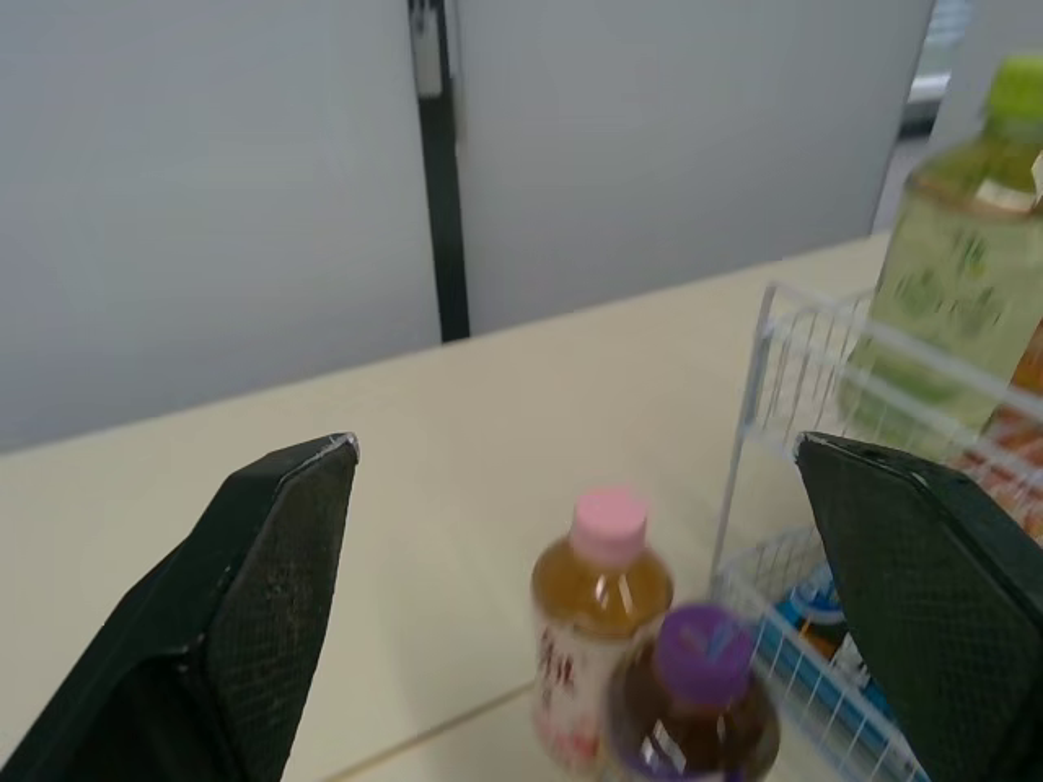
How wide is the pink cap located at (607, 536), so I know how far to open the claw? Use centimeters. Close to 2.8 cm.
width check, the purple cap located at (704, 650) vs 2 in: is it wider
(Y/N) N.
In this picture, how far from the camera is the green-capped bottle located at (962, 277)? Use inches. Approximately 9.3 in.
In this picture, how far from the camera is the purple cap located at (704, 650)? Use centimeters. Depth: 20.2 cm.
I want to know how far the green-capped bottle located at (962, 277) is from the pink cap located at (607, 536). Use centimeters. Roughly 16.3 cm in a straight line.
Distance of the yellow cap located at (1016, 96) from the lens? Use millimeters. About 219 mm.
